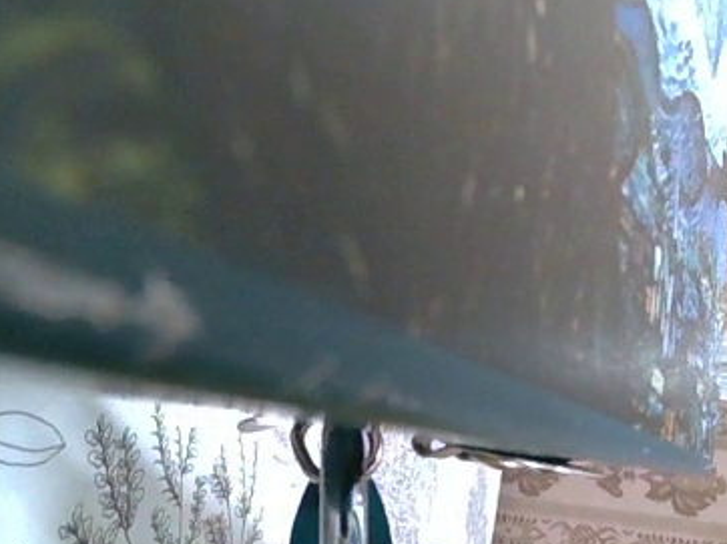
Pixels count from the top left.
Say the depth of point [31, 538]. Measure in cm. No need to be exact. 12 centimetres
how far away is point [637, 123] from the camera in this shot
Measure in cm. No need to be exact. 8 centimetres
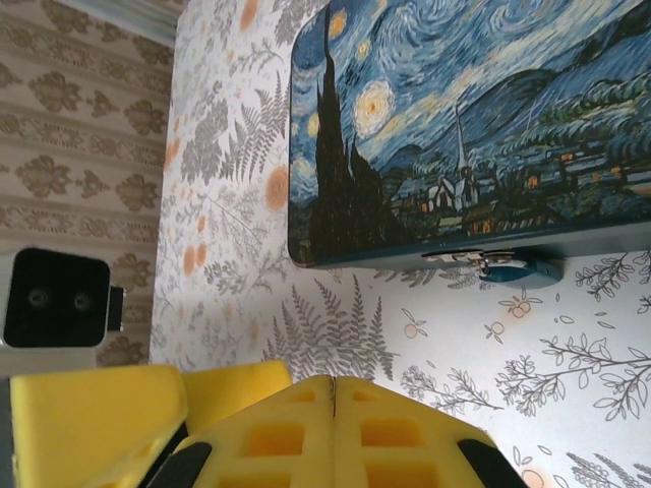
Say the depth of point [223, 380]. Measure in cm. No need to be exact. 13 centimetres
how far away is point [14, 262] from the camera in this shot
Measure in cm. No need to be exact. 15 centimetres
